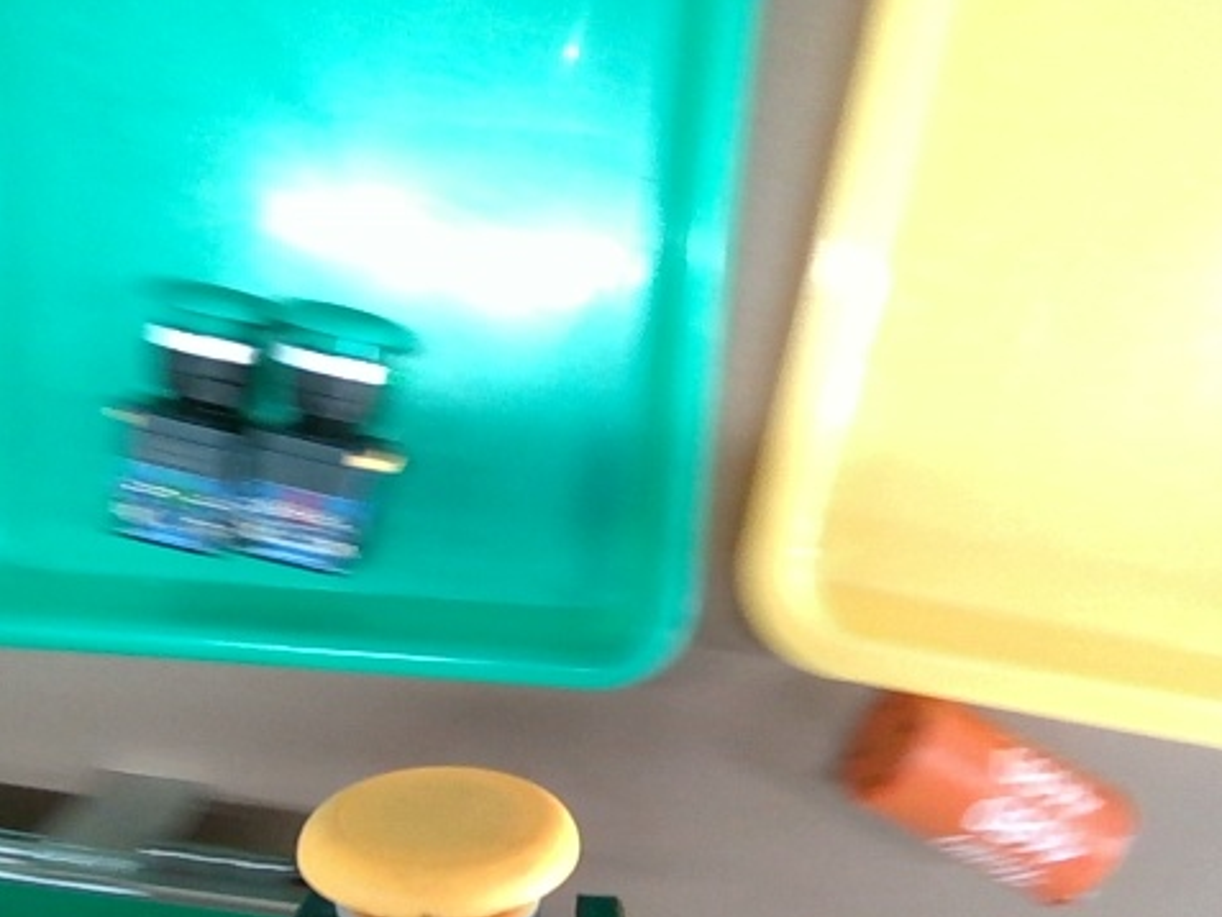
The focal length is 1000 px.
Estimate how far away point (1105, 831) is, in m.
0.315
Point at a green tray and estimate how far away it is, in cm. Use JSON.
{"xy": [480, 160], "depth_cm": 30.2}
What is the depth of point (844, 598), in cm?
32.4
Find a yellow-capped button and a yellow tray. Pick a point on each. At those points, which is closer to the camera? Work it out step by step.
Yellow-capped button: pixel (429, 851), depth ~ 14.0 cm
Yellow tray: pixel (1054, 480), depth ~ 32.4 cm
Comparison: 14.0 < 32.4
Closer: yellow-capped button
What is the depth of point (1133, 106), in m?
0.297
